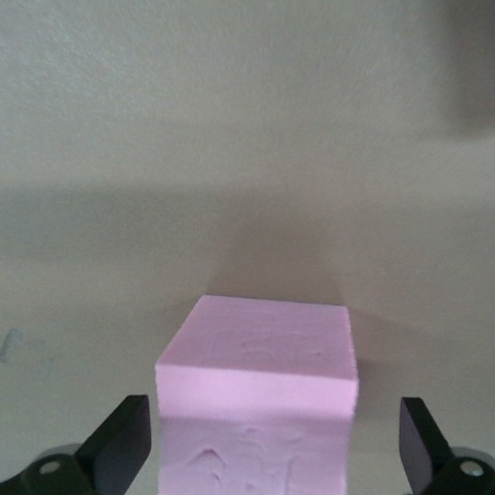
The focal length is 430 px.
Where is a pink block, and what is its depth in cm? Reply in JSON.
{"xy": [257, 381], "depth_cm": 12.5}
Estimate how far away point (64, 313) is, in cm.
18.7
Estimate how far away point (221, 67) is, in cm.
15.6
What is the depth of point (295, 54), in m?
0.154
